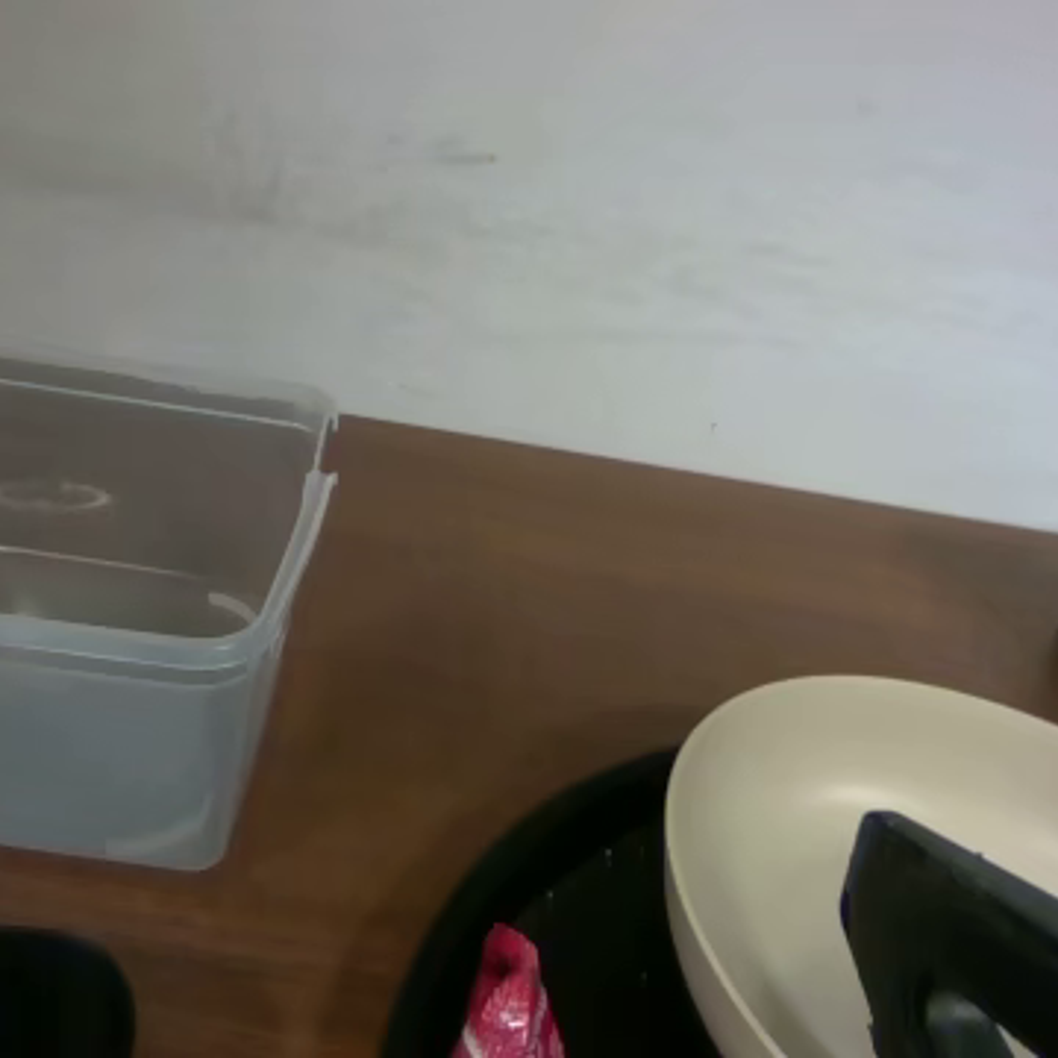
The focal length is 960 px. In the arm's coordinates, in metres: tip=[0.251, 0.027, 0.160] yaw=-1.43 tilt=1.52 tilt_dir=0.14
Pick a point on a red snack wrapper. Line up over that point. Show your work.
Red snack wrapper: pixel (509, 1012)
Where the gripper would land: below the image
Error right in the image ~ 0.050 m
Error up in the image ~ 0.083 m
Image right, in the arm's axes = (cos(yaw), sin(yaw)) = (cos(-1.43), sin(-1.43)) = (0.140, -0.990)
Image up, in the arm's axes = (-sin(yaw), cos(yaw)) = (0.990, 0.140)
Move = error right * image right + error up * image up = 0.050 * (0.140, -0.990) + 0.083 * (0.990, 0.140) = (0.089, -0.038) m
New position = tip + move = (0.251, 0.027) + (0.089, -0.038) = (0.340, -0.011) m
Distance to move = sqrt(0.089**2 + (-0.038)**2) = 0.097 m
Lined up already (within 0.02 m)? 0.097 >= 0.02, so no
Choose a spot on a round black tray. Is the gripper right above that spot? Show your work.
Round black tray: pixel (568, 880)
Where the gripper would land: below the image
Error right in the image ~ 0.081 m
Error up in the image ~ 0.148 m
Image right, in the arm's axes = (cos(yaw), sin(yaw)) = (cos(-1.43), sin(-1.43)) = (0.140, -0.990)
Image up, in the arm's axes = (-sin(yaw), cos(yaw)) = (0.990, 0.140)
Move = error right * image right + error up * image up = 0.081 * (0.140, -0.990) + 0.148 * (0.990, 0.140) = (0.158, -0.059) m
New position = tip + move = (0.251, 0.027) + (0.158, -0.059) = (0.409, -0.032) m
Distance to move = sqrt(0.158**2 + (-0.059)**2) = 0.169 m
Lined up (within 0.02 m)? 0.169 >= 0.02, so no
